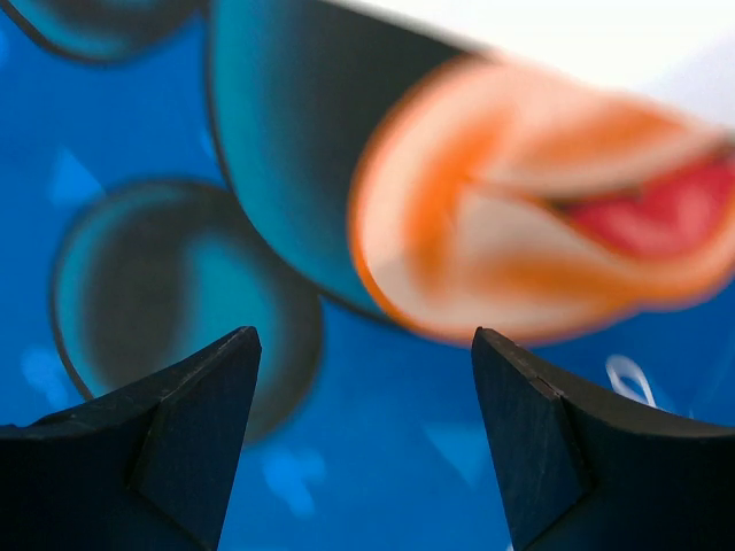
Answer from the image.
Seen from the camera, point (x=56, y=243) lies further off than point (x=575, y=20) by about 2 inches.
The Euclidean distance from point (x=471, y=176) to point (x=224, y=138) measures 5 inches.
The distance between the lens and point (x=316, y=226) is 9 inches.
In the real scene, point (x=56, y=243) and point (x=448, y=528) are separated by 10 inches, point to point.
Point (x=471, y=176) sits 8 inches from the camera.
